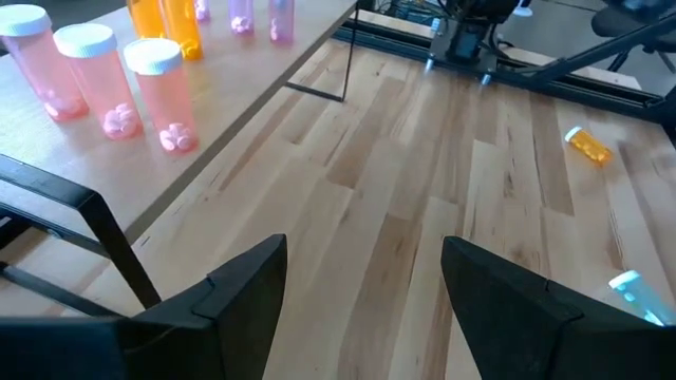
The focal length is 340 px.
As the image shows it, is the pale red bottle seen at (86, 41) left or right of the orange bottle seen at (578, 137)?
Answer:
left
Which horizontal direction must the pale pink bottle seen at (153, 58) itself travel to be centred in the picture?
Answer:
right
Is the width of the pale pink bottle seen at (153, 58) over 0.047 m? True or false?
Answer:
false
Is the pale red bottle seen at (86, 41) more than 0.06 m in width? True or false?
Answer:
false
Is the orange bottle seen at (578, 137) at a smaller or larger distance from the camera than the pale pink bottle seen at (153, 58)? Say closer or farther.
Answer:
farther
